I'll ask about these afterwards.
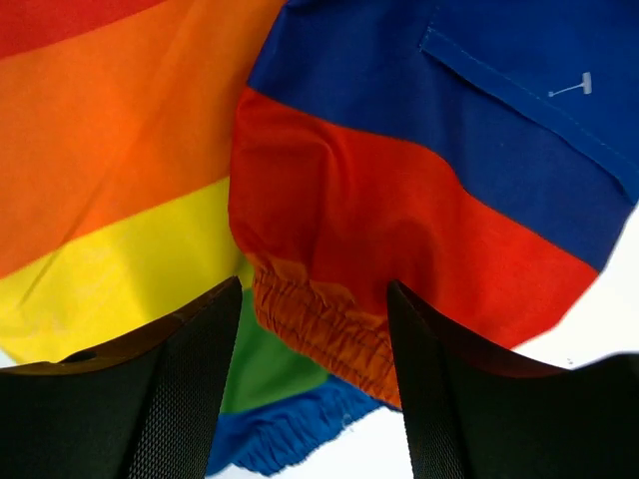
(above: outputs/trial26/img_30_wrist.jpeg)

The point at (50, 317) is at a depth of 171 mm.
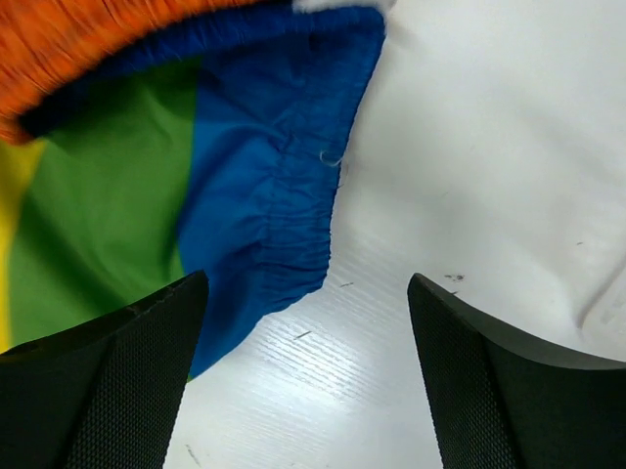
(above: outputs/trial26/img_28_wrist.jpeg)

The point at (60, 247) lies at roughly 179 mm from the camera.
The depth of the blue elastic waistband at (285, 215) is 181 mm.
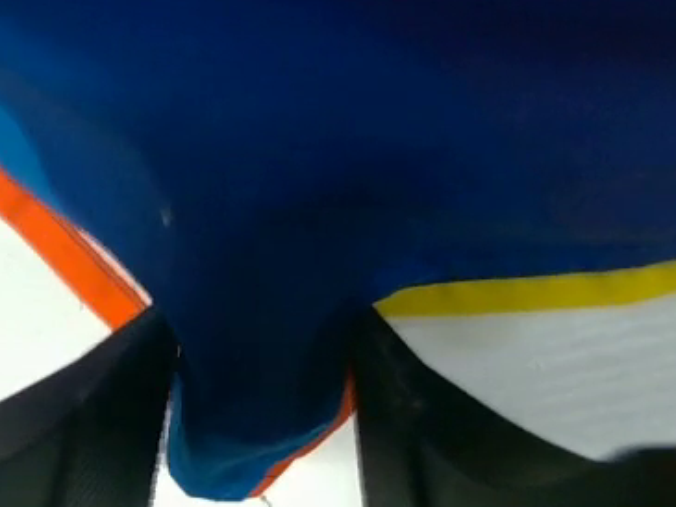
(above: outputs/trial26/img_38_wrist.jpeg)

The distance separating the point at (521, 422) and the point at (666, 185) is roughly 61 mm.
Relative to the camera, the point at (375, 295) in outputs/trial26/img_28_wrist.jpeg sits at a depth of 207 mm.
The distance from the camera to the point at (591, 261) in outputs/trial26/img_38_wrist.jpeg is 133 mm.
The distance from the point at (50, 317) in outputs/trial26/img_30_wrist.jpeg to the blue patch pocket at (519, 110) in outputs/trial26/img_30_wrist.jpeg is 231 mm.
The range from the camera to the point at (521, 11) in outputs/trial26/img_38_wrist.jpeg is 109 mm.
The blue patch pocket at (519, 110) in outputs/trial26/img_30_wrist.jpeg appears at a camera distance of 178 mm.
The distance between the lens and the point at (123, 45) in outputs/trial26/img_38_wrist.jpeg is 116 mm.
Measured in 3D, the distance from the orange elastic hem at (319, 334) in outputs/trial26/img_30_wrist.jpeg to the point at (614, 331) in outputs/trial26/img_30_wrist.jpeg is 281 mm.
